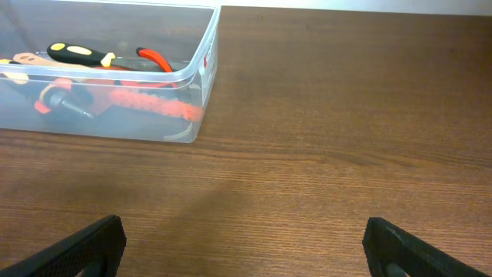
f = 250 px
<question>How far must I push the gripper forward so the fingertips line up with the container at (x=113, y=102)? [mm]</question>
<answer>153 millimeters ahead.</answer>
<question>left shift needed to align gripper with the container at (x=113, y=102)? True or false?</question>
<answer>True</answer>
